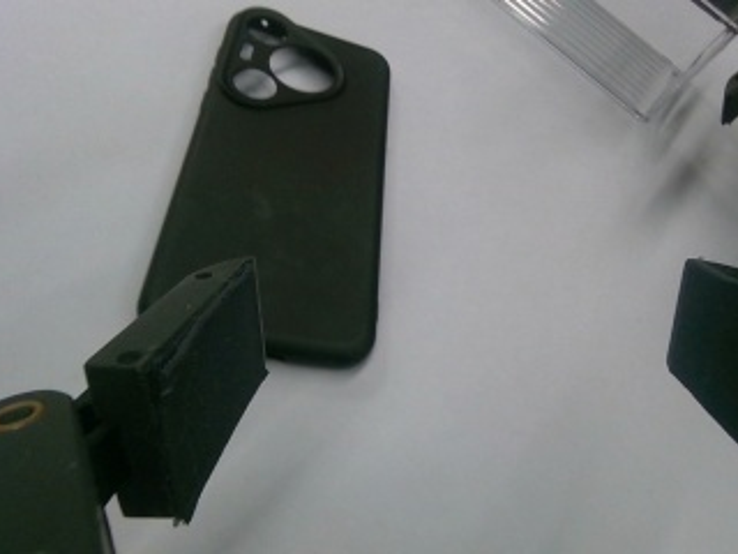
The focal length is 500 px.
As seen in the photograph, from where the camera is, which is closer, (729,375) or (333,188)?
(729,375)

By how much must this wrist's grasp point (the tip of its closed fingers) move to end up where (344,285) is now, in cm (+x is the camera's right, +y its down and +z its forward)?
(-2.9, 0.1, 7.4)

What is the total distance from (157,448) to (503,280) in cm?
17.6

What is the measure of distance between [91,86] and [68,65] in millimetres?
13

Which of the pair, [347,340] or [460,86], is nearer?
[347,340]

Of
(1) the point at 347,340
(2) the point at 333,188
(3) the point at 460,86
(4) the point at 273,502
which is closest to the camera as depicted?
(4) the point at 273,502

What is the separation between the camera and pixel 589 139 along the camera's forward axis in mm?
285

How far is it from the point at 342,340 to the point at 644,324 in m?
0.153

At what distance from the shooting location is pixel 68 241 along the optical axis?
0.174 metres

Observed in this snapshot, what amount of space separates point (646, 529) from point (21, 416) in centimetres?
20.6

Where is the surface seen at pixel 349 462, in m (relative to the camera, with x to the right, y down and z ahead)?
(-0.006, 0.061, 0.165)

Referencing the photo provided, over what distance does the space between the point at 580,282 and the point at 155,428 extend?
209mm

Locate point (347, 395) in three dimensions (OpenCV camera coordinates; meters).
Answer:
(-0.007, 0.041, 0.175)

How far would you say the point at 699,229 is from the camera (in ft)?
0.913

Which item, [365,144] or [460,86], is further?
[460,86]

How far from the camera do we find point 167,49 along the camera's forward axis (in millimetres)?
226

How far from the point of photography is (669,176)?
292mm

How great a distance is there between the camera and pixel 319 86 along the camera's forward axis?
0.236 m

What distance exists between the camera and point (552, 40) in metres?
0.323

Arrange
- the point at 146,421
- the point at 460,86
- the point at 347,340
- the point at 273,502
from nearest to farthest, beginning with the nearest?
the point at 146,421, the point at 273,502, the point at 347,340, the point at 460,86

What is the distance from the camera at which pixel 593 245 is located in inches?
9.66

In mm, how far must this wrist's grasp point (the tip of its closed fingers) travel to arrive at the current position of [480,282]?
108

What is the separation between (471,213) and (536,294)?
0.048 metres

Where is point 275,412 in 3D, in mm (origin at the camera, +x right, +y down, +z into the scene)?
(-30, 44, 166)

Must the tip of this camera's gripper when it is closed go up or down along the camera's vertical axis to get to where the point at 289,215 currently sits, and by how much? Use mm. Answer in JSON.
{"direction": "up", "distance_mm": 25}

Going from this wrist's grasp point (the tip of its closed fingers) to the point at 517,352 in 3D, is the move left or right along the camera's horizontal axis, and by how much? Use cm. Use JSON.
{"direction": "right", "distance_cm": 4.2}

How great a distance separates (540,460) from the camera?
18.4cm
